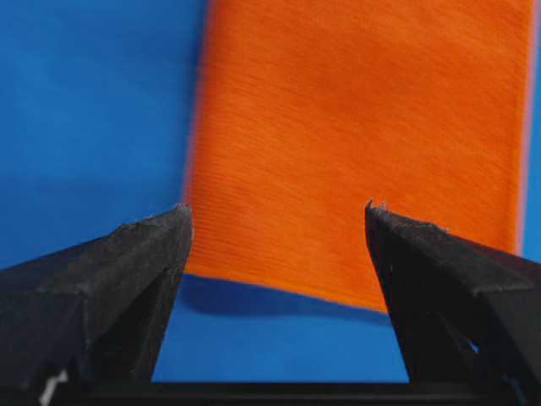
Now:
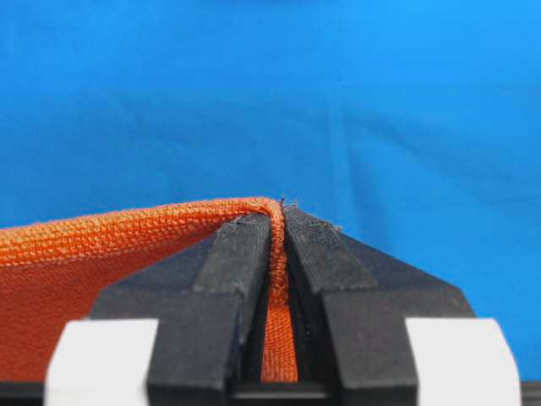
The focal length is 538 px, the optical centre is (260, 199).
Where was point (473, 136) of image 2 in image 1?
out of view
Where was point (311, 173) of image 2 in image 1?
out of view
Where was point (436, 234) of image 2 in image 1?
out of view
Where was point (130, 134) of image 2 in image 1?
out of view
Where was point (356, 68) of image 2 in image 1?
out of view
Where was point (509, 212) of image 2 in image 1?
out of view
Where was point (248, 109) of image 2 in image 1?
out of view
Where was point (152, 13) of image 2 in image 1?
out of view
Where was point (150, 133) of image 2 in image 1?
out of view
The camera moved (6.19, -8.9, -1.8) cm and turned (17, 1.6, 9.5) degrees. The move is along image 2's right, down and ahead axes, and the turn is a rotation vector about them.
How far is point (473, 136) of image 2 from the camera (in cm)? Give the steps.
Same point in image 1: out of view, so can't triangulate
Depth by eye: about 34.2 cm
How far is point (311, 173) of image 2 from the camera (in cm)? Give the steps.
Same point in image 1: out of view, so can't triangulate
Depth by eye: about 32.8 cm
